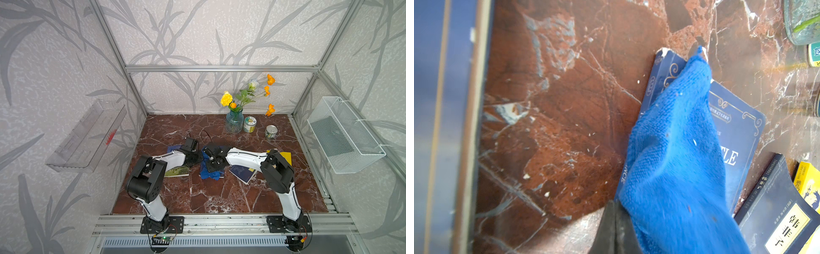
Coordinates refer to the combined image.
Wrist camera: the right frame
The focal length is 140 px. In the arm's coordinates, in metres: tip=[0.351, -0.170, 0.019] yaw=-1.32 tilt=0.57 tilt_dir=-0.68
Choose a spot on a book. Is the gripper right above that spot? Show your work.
Book: at (739, 131)
Going straight down, the gripper lands at: (610, 198)
Error right in the picture ~ 0.144 m
Error up in the picture ~ 0.035 m
Picture right, in the arm's axes = (cos(yaw), sin(yaw)) = (cos(-1.32), sin(-1.32)) = (0.248, -0.969)
Picture up, in the arm's axes = (-sin(yaw), cos(yaw)) = (0.969, 0.248)
Move = error right * picture right + error up * picture up = 0.144 * (0.248, -0.969) + 0.035 * (0.969, 0.248) = (0.070, -0.131) m
New position = tip + move = (0.351, -0.170) + (0.070, -0.131) = (0.421, -0.301) m
Length of the move = sqrt(0.070**2 + (-0.131)**2) = 0.149 m
Lined up (within 0.02 m)? 0.149 >= 0.02, so no
